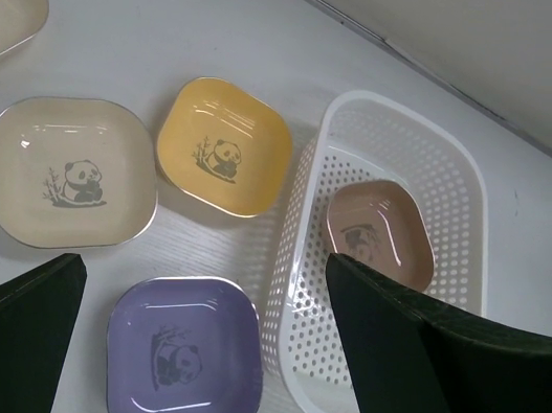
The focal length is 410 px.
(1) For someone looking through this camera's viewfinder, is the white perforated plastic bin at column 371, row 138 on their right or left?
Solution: right
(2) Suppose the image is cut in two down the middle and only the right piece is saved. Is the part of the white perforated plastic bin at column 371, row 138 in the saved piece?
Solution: yes
